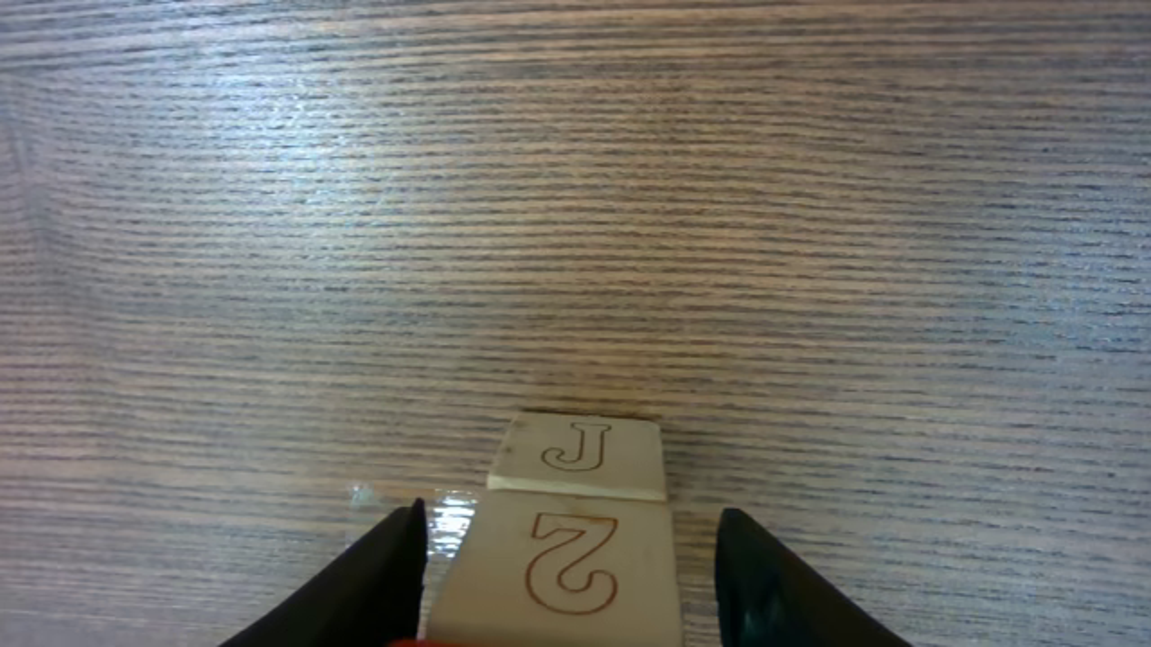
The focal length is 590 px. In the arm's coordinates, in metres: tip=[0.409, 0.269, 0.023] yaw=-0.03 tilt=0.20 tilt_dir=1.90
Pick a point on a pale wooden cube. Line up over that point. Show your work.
Pale wooden cube: pixel (562, 576)
Where the gripper would land: (581, 446)
Offset right in the image: about 0.001 m
Offset up in the image: about 0.006 m (measured in the arm's xy plane; from this camera angle, the point appears below the landing spot)
Image right, in the arm's axes = (cos(yaw), sin(yaw)) = (cos(-0.03), sin(-0.03)) = (1.000, -0.030)
Image up, in the arm's axes = (-sin(yaw), cos(yaw)) = (0.030, 1.000)
Move = offset right * image right + offset up * image up = 0.001 * (1.000, -0.030) + 0.006 * (0.030, 1.000) = (0.001, 0.006) m
Goal = tip + move = (0.409, 0.269) + (0.001, 0.006) = (0.410, 0.275) m
Length of the move = sqrt(0.001^2 + 0.006^2) = 0.006 m
Already lined up (within 0.02 m)? 0.006 < 0.02, so yes
